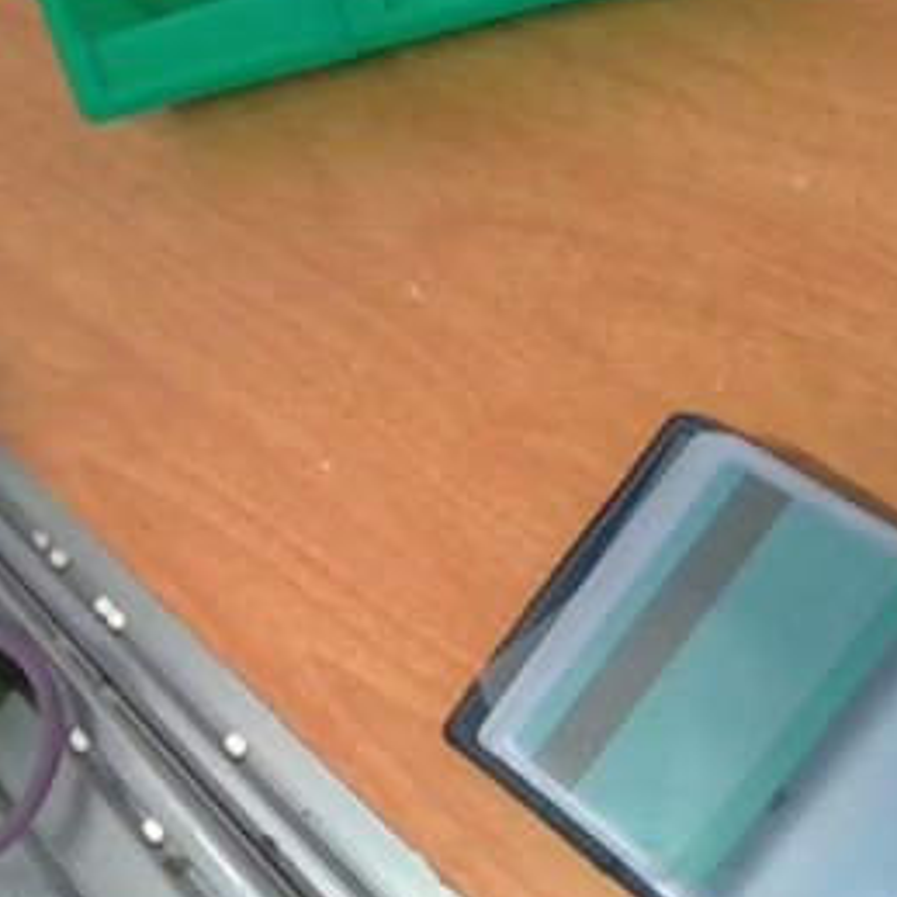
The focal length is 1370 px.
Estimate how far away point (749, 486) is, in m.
0.316
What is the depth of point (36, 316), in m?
0.522
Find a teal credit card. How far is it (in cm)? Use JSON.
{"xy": [763, 614], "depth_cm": 30.4}
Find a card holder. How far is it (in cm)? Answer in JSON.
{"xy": [777, 708], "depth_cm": 29.6}
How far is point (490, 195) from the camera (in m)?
0.417
